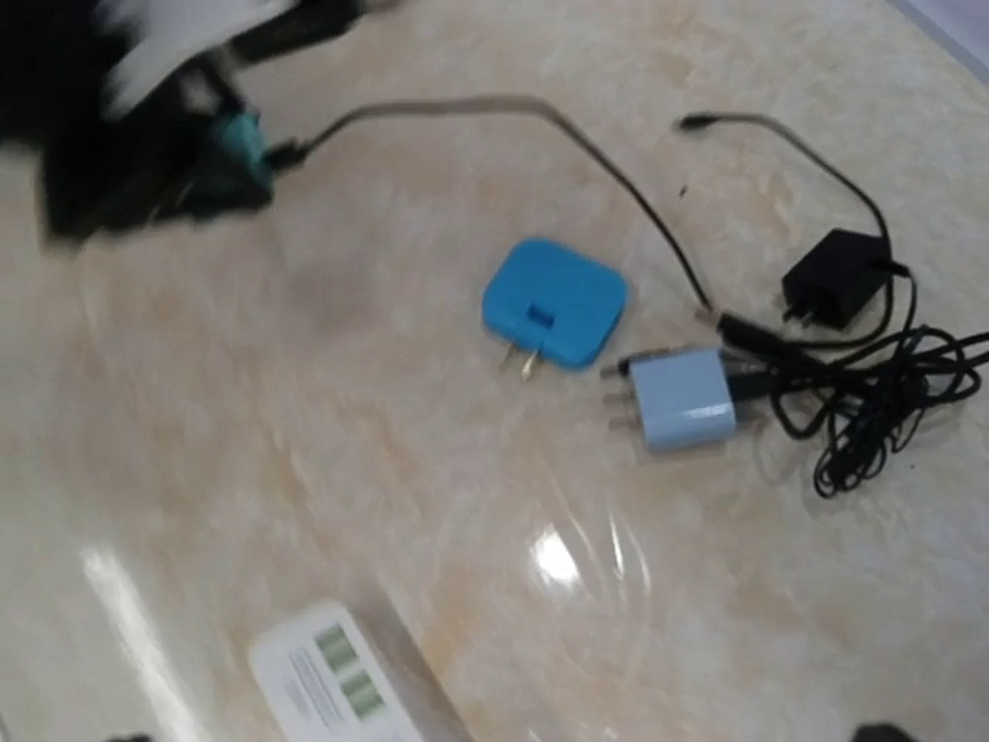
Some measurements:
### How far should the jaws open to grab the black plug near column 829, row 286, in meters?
0.040

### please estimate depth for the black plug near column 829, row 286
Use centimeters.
37.1

